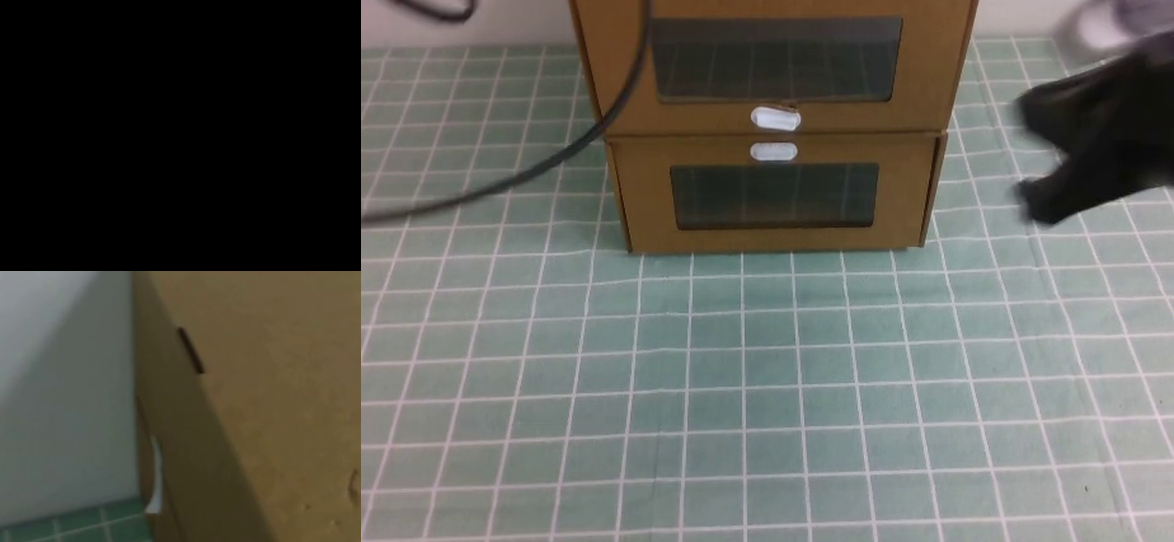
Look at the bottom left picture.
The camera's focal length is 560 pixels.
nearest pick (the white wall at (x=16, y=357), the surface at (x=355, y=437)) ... surface at (x=355, y=437)
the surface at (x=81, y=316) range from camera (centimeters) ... 49.4
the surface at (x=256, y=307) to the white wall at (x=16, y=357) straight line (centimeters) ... 22.2
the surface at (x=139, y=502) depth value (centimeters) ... 65.2
